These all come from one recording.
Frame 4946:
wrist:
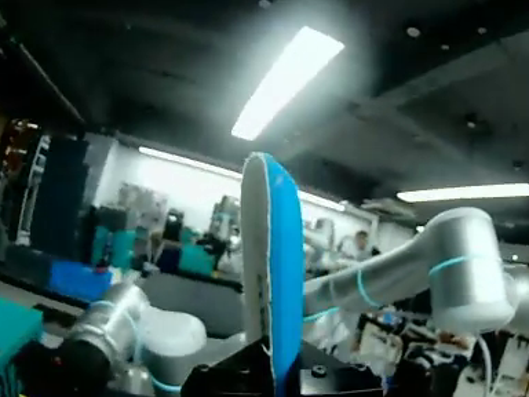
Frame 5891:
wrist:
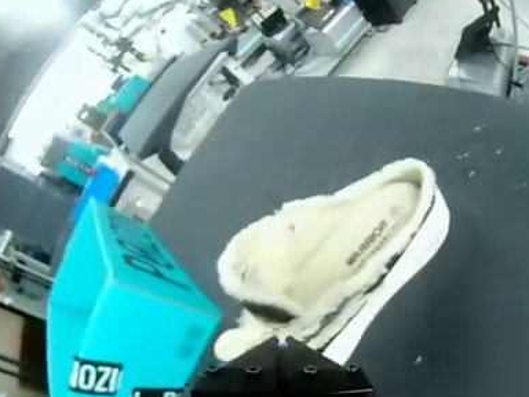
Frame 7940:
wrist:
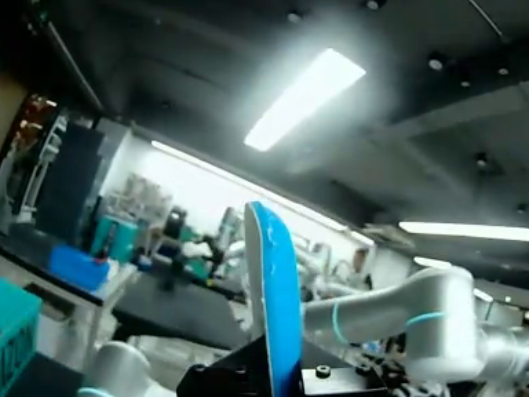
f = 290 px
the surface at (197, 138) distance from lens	16.0 feet
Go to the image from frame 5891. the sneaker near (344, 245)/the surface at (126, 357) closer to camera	The sneaker near (344, 245)
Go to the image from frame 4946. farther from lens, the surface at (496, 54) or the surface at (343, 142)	The surface at (343, 142)
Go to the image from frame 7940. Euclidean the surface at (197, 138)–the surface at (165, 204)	4.1 feet
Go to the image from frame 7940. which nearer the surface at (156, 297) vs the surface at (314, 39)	The surface at (156, 297)
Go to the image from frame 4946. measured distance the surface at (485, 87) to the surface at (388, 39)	3.1 feet
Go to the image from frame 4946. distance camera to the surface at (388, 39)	6.3 feet
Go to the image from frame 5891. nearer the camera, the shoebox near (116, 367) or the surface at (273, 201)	The shoebox near (116, 367)
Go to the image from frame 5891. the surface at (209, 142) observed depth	2.1 feet
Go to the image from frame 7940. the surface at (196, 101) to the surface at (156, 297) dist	10.4 feet
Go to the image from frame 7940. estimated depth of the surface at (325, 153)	12.8 feet
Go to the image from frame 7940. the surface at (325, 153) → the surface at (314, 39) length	6.0 feet
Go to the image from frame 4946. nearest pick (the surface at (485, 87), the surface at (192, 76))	The surface at (485, 87)
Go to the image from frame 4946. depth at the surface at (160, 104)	12.9 feet
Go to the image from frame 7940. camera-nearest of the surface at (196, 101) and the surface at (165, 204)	The surface at (196, 101)
